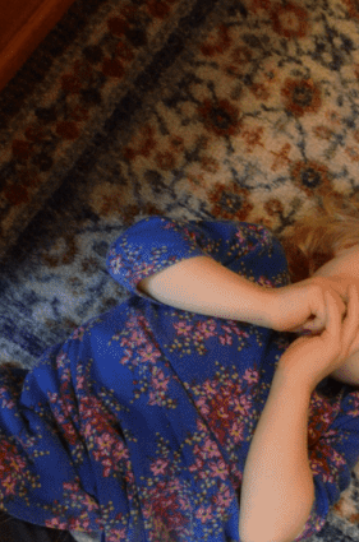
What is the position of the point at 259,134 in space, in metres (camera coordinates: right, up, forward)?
(0.12, 0.20, 1.33)

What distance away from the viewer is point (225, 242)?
3.63ft

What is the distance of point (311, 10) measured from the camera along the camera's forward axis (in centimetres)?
139

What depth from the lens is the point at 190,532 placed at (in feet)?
3.35

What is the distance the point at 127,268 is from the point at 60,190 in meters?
0.28

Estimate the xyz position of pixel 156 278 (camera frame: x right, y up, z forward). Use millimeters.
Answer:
(-25, -10, 1025)

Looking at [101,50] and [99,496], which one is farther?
[101,50]

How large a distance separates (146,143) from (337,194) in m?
0.29

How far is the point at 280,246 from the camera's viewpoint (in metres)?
1.14

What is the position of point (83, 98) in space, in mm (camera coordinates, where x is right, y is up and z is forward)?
(-133, 241, 1298)

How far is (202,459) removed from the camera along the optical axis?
1008mm

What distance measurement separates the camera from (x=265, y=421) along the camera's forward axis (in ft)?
3.26

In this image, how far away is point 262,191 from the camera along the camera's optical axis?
131 cm

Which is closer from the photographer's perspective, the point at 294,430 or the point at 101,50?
the point at 294,430

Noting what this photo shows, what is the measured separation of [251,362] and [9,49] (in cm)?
54

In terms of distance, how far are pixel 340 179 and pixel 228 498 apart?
546 millimetres

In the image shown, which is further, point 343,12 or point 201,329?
point 343,12

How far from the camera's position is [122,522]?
3.30 feet

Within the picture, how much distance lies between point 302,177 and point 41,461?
0.58m

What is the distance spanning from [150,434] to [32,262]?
34cm

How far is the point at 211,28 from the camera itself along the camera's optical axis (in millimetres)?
1357
